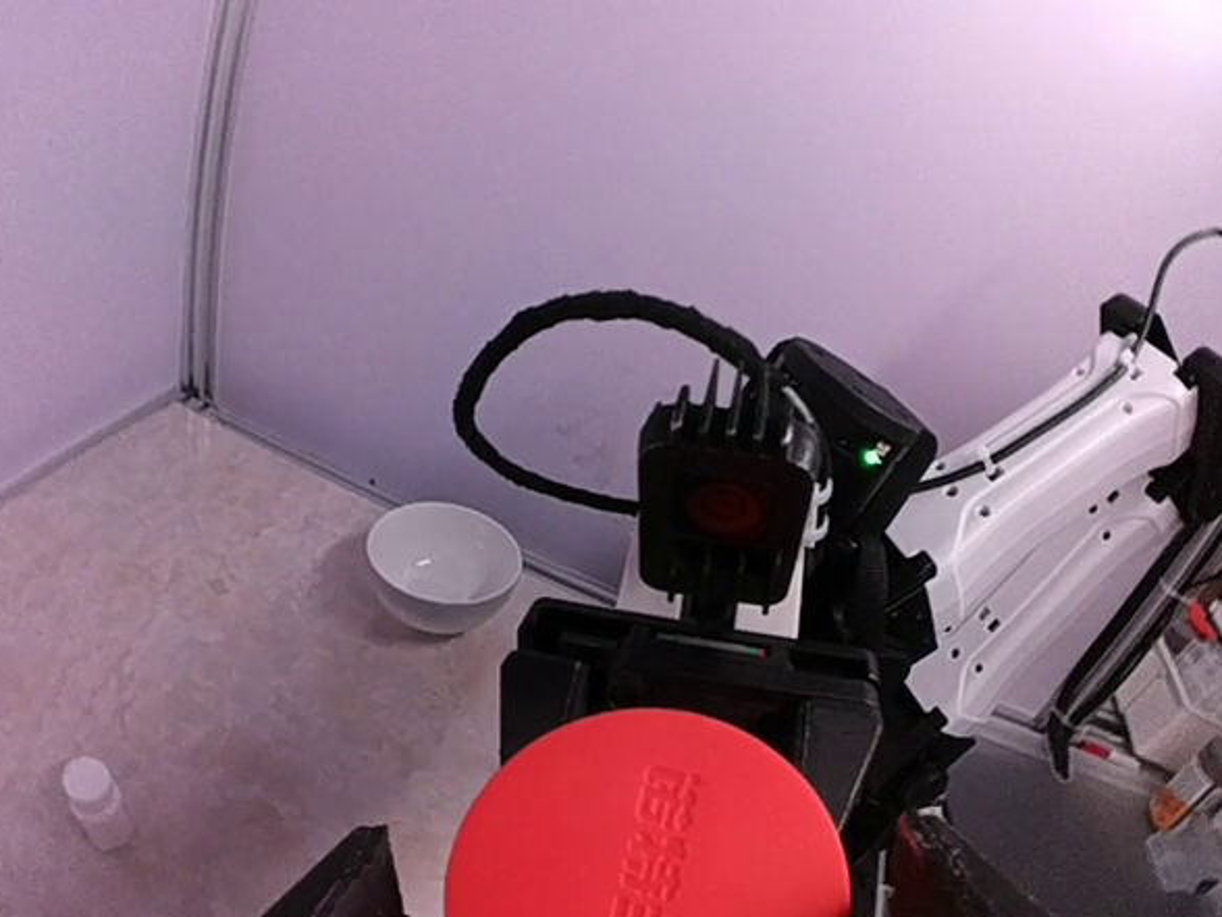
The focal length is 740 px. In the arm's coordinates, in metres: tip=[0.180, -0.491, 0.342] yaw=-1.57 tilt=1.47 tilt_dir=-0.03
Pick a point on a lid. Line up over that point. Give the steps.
Lid: pixel (645, 853)
Where the gripper would land: (645, 863)
Offset right in the image ≈ -0.005 m
Offset up in the image ≈ -0.006 m
Image right, in the arm's axes = (cos(yaw), sin(yaw)) = (cos(-1.57), sin(-1.57)) = (0.001, -1.000)
Image up, in the arm's axes = (-sin(yaw), cos(yaw)) = (1.000, 0.001)
Move = offset right × image right + offset up × image up = -0.005 × (0.001, -1.000) + (-0.006) × (1.000, 0.001) = (-0.006, 0.005) m
Goal = tip + move = (0.180, -0.491) + (-0.006, 0.005) = (0.174, -0.486) m
Length of the move = √((-0.006)² + 0.005²) = 0.008 m
Lined up before moving (within 0.02 m)? 0.008 < 0.02, so yes
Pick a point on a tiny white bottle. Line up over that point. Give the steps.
Tiny white bottle: pixel (90, 789)
Where the gripper would land: (645, 863)
Offset right in the image ≈ -0.228 m
Offset up in the image ≈ 0.119 m
Image right, in the arm's axes = (cos(yaw), sin(yaw)) = (cos(-1.57), sin(-1.57)) = (0.001, -1.000)
Image up, in the arm's axes = (-sin(yaw), cos(yaw)) = (1.000, 0.001)
Move = offset right × image right + offset up × image up = -0.228 × (0.001, -1.000) + 0.119 × (1.000, 0.001) = (0.119, 0.228) m
Goal = tip + move = (0.180, -0.491) + (0.119, 0.228) = (0.299, -0.263) m
Length of the move = √(0.119² + 0.228²) = 0.257 m
Lined up before moving (within 0.02 m)? 0.257 ≥ 0.02, so no
